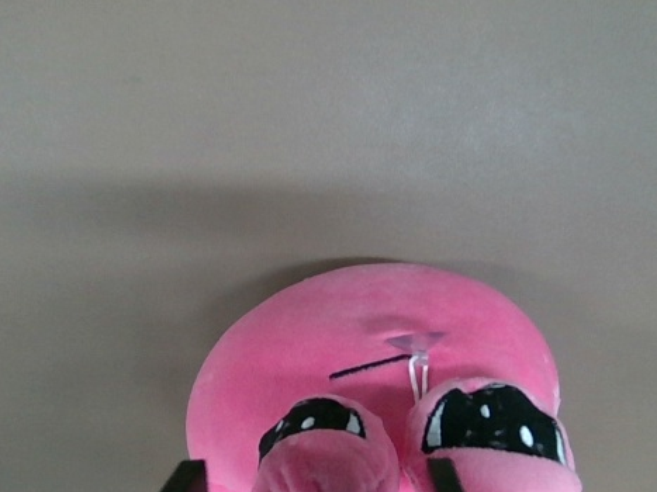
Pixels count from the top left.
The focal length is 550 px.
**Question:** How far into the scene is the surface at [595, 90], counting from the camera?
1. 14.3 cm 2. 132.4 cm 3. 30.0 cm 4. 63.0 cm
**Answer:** 3. 30.0 cm

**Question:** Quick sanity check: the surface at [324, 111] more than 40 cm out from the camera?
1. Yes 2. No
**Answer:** 2. No

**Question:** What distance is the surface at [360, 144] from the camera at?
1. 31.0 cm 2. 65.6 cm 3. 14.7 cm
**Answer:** 1. 31.0 cm

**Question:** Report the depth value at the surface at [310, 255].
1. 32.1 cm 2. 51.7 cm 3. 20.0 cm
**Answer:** 1. 32.1 cm

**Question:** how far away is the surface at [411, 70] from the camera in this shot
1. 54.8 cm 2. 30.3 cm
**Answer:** 2. 30.3 cm

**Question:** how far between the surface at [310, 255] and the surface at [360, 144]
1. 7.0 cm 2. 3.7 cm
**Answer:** 1. 7.0 cm

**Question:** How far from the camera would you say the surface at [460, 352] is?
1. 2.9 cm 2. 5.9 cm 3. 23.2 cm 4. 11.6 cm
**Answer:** 3. 23.2 cm

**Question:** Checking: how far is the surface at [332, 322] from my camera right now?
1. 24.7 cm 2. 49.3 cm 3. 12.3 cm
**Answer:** 1. 24.7 cm

